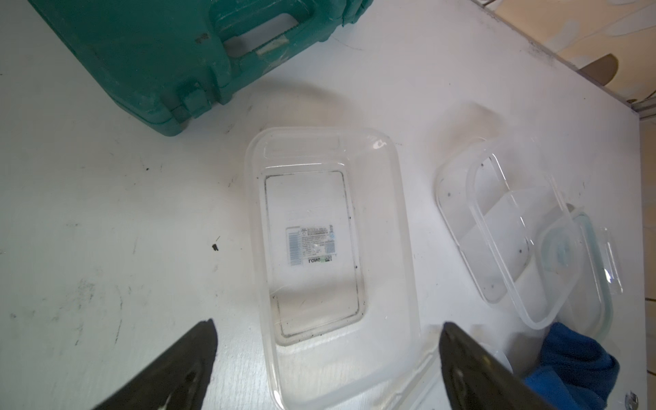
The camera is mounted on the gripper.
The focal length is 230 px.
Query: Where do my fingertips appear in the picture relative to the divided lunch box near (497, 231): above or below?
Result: Below
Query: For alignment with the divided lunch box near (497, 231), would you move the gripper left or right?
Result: right
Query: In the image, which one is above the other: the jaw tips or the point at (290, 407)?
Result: The jaw tips
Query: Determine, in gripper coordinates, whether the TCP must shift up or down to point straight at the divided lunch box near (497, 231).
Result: down
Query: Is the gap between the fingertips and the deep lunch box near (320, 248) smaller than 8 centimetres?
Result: No
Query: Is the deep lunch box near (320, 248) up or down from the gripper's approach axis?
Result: down
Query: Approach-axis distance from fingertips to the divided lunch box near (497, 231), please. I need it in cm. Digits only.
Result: 20.4
